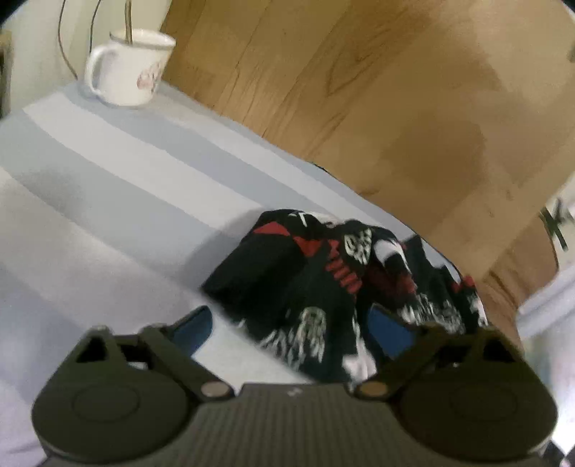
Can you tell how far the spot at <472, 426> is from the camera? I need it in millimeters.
Around 39 mm.
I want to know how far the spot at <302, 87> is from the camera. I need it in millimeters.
Around 319 mm.
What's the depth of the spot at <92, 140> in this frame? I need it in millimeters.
Around 202 mm.
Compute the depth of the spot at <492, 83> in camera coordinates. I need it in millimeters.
Around 240 mm.
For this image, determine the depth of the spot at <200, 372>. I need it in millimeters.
Around 66 mm.
